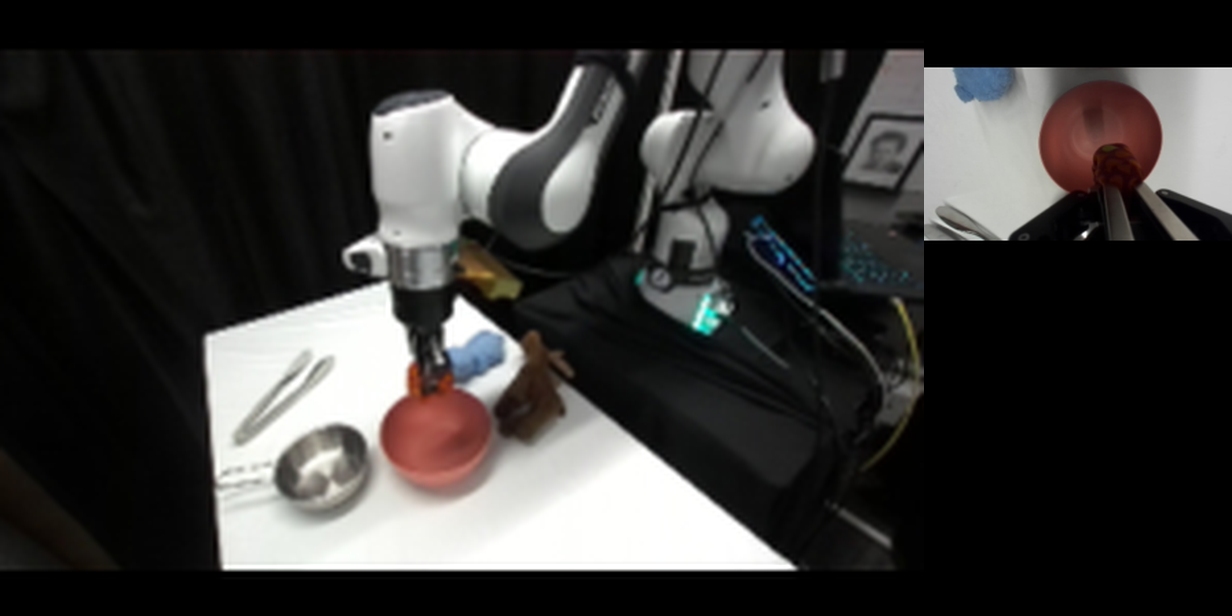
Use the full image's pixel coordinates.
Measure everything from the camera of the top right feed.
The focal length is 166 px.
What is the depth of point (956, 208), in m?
0.339
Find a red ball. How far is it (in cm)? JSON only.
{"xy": [1117, 165], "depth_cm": 12.0}
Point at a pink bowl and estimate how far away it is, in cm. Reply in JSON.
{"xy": [1071, 138], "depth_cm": 28.6}
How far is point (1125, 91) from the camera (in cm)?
21.8
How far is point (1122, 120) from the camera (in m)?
0.274
